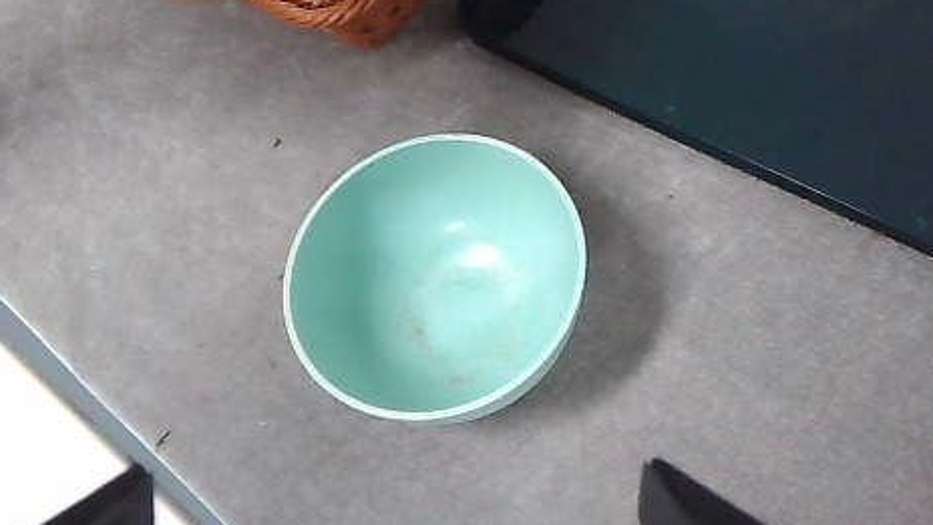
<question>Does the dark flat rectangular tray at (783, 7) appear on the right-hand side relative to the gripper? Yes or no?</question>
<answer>yes</answer>
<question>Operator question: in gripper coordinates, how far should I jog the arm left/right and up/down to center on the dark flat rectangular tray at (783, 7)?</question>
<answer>right by 6.7 inches / up by 1.5 inches</answer>
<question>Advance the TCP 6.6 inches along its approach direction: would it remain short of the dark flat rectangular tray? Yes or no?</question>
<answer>yes</answer>
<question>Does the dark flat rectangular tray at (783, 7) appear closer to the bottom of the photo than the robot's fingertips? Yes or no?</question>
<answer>no</answer>
